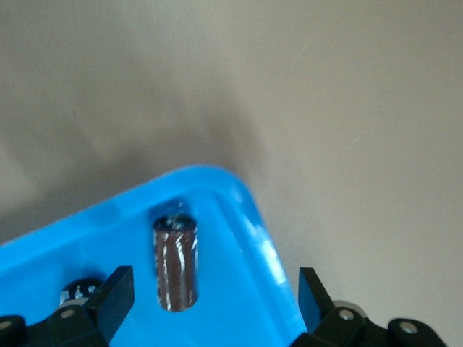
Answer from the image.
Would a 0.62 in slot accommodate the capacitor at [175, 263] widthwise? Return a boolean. false
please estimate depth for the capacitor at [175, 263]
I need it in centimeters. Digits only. 17.0
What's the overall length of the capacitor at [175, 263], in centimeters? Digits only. 6.2
